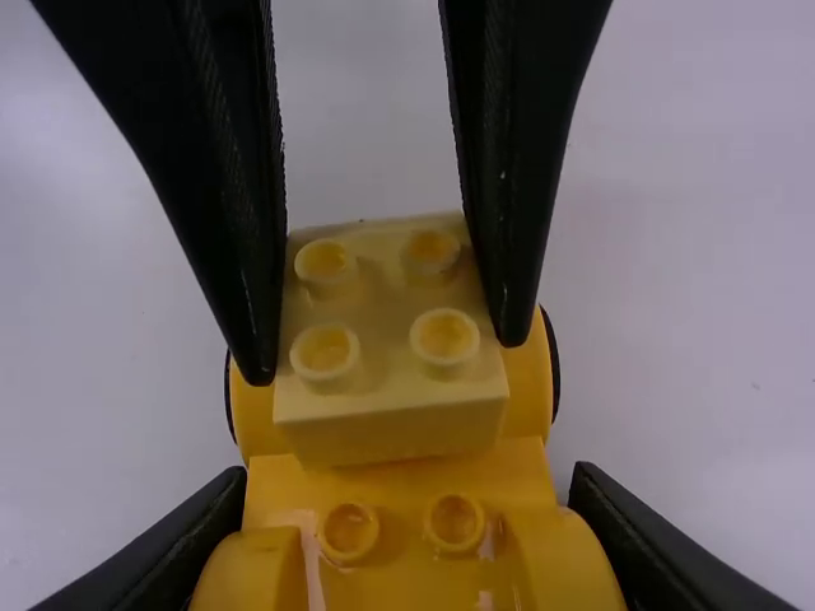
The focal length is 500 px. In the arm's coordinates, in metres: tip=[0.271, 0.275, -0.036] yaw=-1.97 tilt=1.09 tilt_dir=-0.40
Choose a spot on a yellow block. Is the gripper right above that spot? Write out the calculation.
Yellow block: at (446, 533)
Spot straight below the gripper: (412, 494)
Error right in the picture ≈ 0.005 m
Error up in the picture ≈ -0.010 m
Picture right, in the arm's axes = (cos(yaw), sin(yaw)) = (cos(-1.97), sin(-1.97)) = (-0.389, -0.921)
Picture up, in the arm's axes = (-sin(yaw), cos(yaw)) = (0.921, -0.389)
Move = error right · picture right + error up · picture up = 0.005 · (-0.389, -0.921) + (-0.010) · (0.921, -0.389) = (-0.011, -0.001) m
New position = tip + move = (0.271, 0.275) + (-0.011, -0.001) = (0.260, 0.274) m
Distance to move = √((-0.011)² + (-0.001)²) = 0.011 m
Lined up (within 0.02 m)? 0.011 < 0.02, so yes
